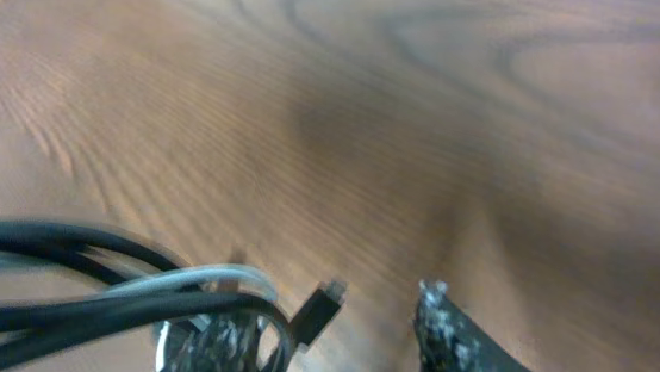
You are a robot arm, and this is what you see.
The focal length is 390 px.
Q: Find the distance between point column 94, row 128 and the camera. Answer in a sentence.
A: The camera depth at point column 94, row 128 is 38.7 centimeters.
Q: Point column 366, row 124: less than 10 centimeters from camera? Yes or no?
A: No.
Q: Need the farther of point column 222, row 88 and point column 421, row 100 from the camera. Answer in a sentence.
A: Depth comparison of point column 222, row 88 and point column 421, row 100: the farther is point column 222, row 88.
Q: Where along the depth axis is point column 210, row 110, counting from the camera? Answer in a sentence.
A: The range from the camera to point column 210, row 110 is 33.3 centimeters.
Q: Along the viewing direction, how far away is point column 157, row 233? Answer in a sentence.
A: Relative to the camera, point column 157, row 233 sits at a depth of 29.6 centimeters.
